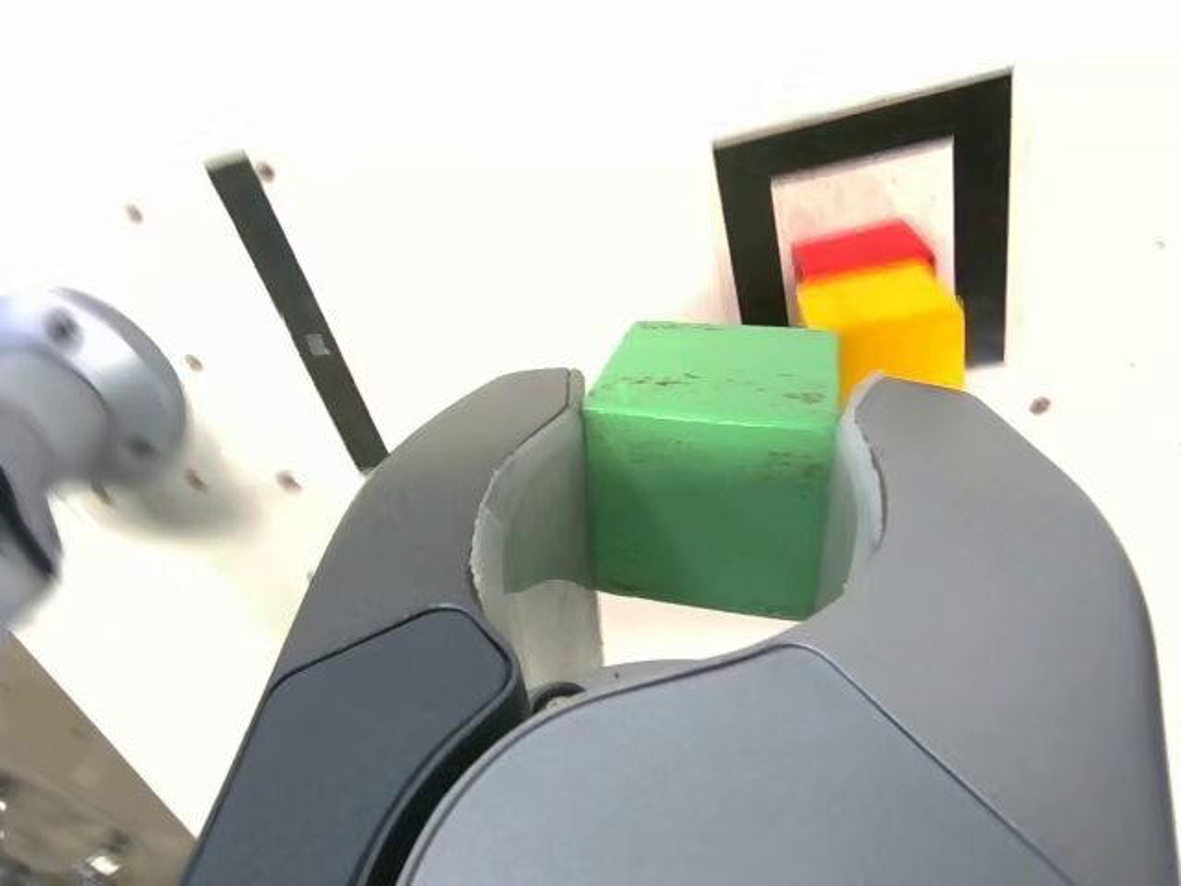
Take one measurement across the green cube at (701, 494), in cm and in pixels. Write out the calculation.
True span ≈ 5.0 cm
Edge pixels: (688, 604), (721, 327)
Span in the image = √((721 - 688)² + (604 - 327)²) = 279 px
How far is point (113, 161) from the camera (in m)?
0.283
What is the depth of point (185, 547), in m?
0.391
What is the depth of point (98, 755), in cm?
206.6
